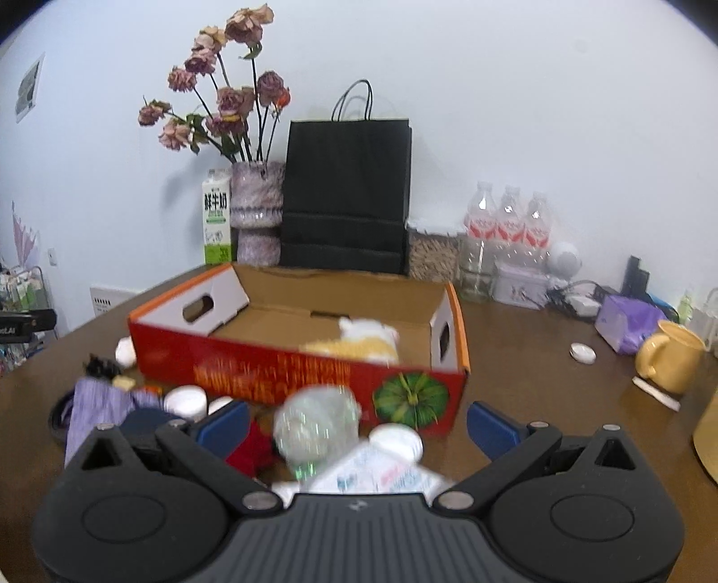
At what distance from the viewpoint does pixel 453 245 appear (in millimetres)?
615

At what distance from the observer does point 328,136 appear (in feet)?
1.93

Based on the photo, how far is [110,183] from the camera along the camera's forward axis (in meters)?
0.86

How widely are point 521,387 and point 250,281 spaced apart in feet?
1.34

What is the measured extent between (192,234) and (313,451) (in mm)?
870

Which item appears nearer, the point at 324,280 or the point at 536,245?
the point at 324,280

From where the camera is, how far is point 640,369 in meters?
0.34

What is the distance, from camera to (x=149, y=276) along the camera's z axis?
961 millimetres

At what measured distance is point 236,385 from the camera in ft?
0.93

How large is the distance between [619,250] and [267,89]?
851mm

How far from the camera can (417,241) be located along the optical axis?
2.057ft

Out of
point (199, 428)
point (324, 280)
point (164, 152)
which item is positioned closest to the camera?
point (199, 428)

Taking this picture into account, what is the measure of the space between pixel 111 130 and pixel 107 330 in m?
0.92

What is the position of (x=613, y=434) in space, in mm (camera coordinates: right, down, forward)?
(73, 32, 72)

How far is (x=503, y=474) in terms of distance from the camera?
6.3cm

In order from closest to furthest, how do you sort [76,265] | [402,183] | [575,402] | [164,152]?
[575,402] → [402,183] → [164,152] → [76,265]

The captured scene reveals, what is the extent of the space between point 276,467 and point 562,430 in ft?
0.88

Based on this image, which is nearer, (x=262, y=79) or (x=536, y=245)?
(x=262, y=79)

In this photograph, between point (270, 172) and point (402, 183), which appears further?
point (270, 172)

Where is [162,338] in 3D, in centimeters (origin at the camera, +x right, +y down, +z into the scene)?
(-18.9, 1.5, 27.9)

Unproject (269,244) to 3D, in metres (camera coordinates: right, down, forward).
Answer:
(-0.204, -0.179, 0.719)

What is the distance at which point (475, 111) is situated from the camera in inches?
23.07

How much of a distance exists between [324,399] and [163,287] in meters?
0.55
